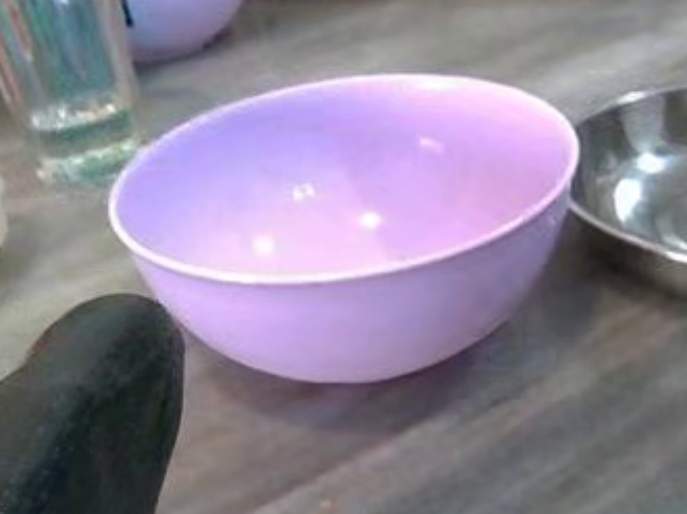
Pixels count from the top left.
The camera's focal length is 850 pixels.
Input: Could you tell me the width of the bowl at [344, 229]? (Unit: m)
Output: Around 0.122 meters
